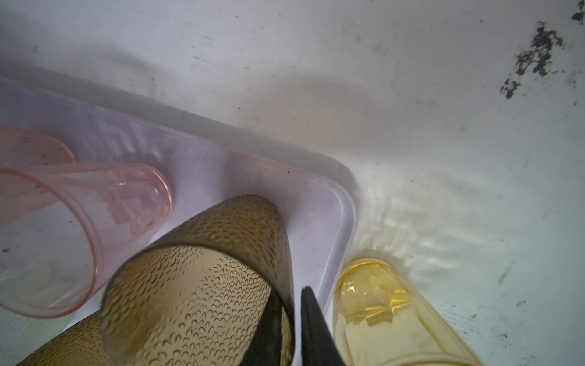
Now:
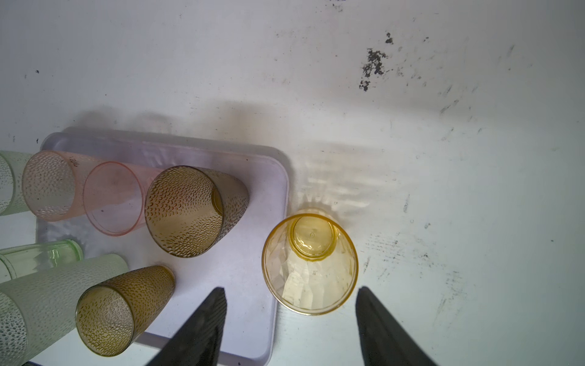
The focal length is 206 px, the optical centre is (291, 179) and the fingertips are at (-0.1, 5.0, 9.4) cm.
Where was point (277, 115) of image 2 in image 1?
[352, 106]
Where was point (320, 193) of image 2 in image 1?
[392, 240]
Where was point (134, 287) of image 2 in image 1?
out of view
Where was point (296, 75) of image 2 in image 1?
[403, 39]
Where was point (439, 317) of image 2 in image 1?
out of view
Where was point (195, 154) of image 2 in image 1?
[198, 146]
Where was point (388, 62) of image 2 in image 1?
[562, 57]
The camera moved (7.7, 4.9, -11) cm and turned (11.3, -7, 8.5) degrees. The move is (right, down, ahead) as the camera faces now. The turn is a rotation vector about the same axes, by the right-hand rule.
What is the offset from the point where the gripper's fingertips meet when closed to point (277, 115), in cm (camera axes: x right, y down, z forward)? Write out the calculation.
In image 1: (352, 106)
Lens distortion: small
Without the rotation = (352, 106) rotated by (-11.3, 7, -8.5) degrees = (368, 137)
Shift in x = 368 - 277 = 91 px
Pixels from centre = 368 - 291 = 77 px
Depth = (focal length * move right - pixels from centre * move ahead) / shift = (206 * 7.7 - 77 * (-11)) / 91 = (1586.2 - (-847)) / 91 = 2433.2 / 91 = 26.7 cm
Right of the camera ~ -1.9 cm
Down from the camera ~ -7.8 cm
Offset = (right, down, depth) - fingertips = (-1.9, -7.8, 26.7) - (-0.1, 5.0, 9.4) = (-1.8, -12.8, 17.3) cm
Between the fingers? no
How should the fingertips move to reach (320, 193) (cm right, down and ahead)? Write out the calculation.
In image 1: (392, 240)
Lens distortion: small
Without the rotation = (392, 240) rotated by (-11.3, 7, -8.5) degrees = (448, 274)
Shift in x = 448 - 320 = 128 px
Pixels from centre = 448 - 291 = 157 px
Depth = (focal length * move right - pixels from centre * move ahead) / shift = (206 * 7.7 - 157 * (-11)) / 128 = (1586.2 - (-1727)) / 128 = 3313.2 / 128 = 25.9 cm
Right of the camera ~ 3.6 cm
Down from the camera ~ 1.6 cm
Offset = (right, down, depth) - fingertips = (3.6, 1.6, 25.9) - (-0.1, 5.0, 9.4) = (3.7, -3.4, 16.5) cm
Between the fingers? no
